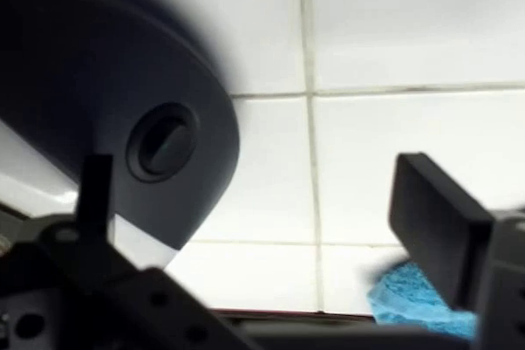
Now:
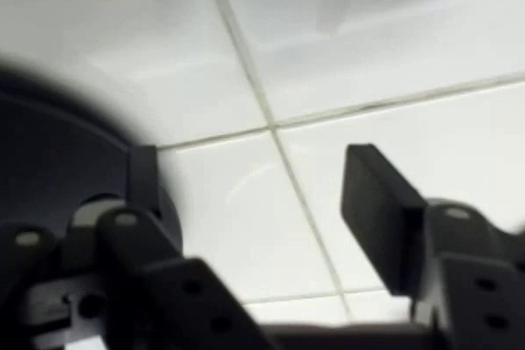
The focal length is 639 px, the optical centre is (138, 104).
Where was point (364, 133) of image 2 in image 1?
[397, 112]
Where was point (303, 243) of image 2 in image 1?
[297, 199]
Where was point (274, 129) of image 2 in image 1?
[311, 96]
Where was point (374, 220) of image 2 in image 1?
[433, 221]
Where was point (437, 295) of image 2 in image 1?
on the gripper
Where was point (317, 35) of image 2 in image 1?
[388, 15]
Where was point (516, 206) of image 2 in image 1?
[511, 193]
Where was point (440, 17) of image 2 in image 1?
[518, 18]
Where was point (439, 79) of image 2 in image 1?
[491, 74]
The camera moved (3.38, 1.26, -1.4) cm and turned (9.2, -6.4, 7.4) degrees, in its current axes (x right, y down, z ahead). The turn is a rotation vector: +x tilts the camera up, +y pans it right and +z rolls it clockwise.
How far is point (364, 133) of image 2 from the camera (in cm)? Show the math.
Same point in image 1: (397, 112)
Lens distortion: small
Corrected for the turn = (397, 112) rotated by (-9.2, 6.4, -7.4) degrees = (493, 178)
Disparity in x = 493 − 364 = 129 px
Pixels from centre = 493 − 138 = 355 px
Depth = (focal length × move right − pixels from centre × move ahead) / disparity = (639 × 3.38 − 355 × (-1.4)) / 129 = (2159.82 − (-497)) / 129 = 2656.82 / 129 = 20.6 cm
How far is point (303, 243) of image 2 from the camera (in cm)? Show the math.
Same point in image 1: (297, 199)
Lens distortion: small
Corrected for the turn = (297, 199) rotated by (-9.2, 6.4, -7.4) degrees = (401, 285)
Disparity in x = 401 − 303 = 98 px
Pixels from centre = 401 − 138 = 263 px
Depth = (focal length × move right − pixels from centre × move ahead) / disparity = (639 × 3.38 − 263 × (-1.4)) / 98 = (2159.82 − (-368.2)) / 98 = 2528.02 / 98 = 25.8 cm
